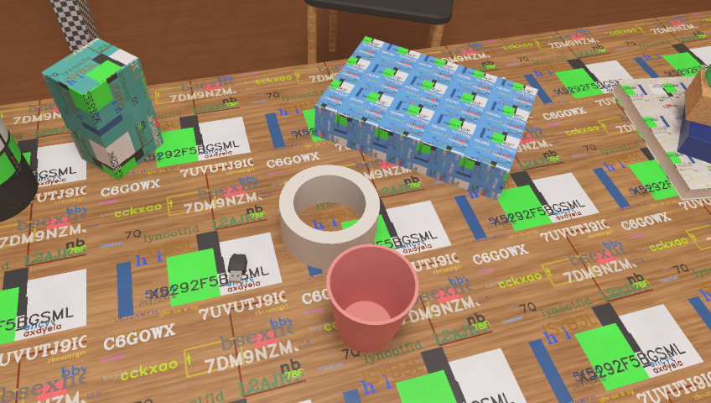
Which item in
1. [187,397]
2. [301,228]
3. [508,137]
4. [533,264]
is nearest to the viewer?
[187,397]

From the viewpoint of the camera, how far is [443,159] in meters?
0.650

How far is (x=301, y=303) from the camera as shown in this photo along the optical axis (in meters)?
0.563

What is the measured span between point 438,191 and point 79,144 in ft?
1.377

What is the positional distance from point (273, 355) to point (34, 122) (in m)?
0.441

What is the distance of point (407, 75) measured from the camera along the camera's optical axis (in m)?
0.717

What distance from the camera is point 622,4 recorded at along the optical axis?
2556 mm

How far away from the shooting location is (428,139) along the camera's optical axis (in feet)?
2.120

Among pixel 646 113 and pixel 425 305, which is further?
pixel 646 113

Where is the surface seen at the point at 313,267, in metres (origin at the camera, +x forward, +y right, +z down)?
(0.590, -0.044, 0.070)

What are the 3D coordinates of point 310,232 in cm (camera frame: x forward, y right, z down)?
(56.0, -4.5, 3.1)

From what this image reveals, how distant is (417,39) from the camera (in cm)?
229.1

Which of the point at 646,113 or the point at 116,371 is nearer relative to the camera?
the point at 116,371

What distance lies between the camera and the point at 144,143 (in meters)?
0.658

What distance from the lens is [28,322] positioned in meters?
0.533

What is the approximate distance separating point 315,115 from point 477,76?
21.8cm

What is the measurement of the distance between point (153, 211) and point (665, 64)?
76.9cm

